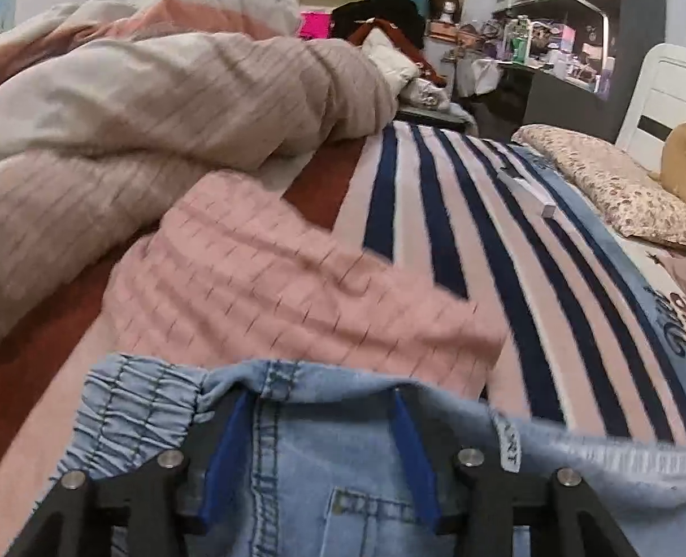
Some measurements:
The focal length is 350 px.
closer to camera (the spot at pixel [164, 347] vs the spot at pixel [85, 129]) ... spot at pixel [164, 347]
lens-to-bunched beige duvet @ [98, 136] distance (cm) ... 24
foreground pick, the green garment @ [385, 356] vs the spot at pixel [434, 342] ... Green garment not found
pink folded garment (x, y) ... [278, 288]
